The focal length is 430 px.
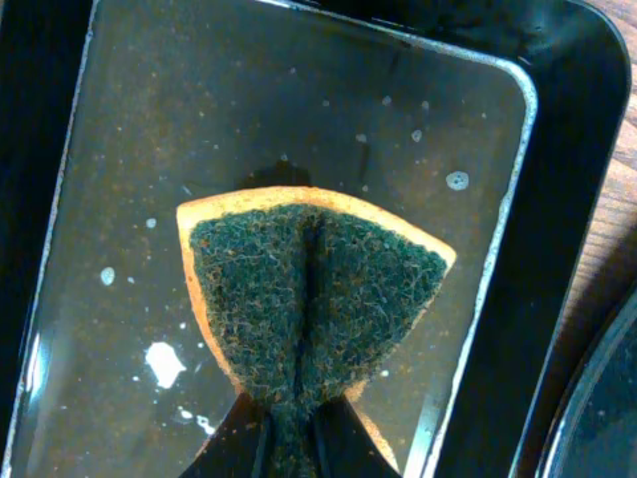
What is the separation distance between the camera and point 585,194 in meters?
0.143

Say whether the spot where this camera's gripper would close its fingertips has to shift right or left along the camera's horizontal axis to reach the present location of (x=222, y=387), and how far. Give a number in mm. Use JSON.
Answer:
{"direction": "left", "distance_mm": 32}

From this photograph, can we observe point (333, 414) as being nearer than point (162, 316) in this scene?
Yes

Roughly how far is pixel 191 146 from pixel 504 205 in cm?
12.5

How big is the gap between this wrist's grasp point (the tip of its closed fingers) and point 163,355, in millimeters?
92

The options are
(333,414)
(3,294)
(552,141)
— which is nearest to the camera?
(333,414)

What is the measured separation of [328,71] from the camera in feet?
0.536

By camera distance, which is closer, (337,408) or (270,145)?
(337,408)

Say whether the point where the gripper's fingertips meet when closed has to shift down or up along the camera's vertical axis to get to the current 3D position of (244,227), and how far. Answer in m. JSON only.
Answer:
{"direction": "up", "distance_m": 0.036}

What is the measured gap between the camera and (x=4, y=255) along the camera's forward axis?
13.6 centimetres

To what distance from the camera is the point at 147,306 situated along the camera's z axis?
0.542 ft

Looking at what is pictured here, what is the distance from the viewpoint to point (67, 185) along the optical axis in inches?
6.13

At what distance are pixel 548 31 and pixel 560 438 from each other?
151 millimetres

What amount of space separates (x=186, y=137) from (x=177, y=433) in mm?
119

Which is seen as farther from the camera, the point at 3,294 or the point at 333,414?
the point at 3,294

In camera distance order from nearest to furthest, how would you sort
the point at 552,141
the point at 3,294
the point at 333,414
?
the point at 333,414 → the point at 3,294 → the point at 552,141

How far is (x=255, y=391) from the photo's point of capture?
7.6 cm

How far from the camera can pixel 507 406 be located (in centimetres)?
15.5

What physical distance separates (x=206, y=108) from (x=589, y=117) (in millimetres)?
133

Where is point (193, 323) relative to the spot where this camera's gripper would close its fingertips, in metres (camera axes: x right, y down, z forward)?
(-0.043, 0.000, 0.073)

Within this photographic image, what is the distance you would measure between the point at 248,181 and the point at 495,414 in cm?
12.5

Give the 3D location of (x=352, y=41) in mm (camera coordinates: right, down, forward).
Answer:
(12, -74, 163)

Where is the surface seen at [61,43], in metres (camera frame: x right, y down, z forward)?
(-0.086, -0.066, 0.138)

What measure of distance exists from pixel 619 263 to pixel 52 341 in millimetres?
236

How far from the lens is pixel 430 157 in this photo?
0.562ft

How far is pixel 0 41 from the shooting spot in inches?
4.45

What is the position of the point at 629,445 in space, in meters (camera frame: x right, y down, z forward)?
(0.135, 0.090, 0.194)
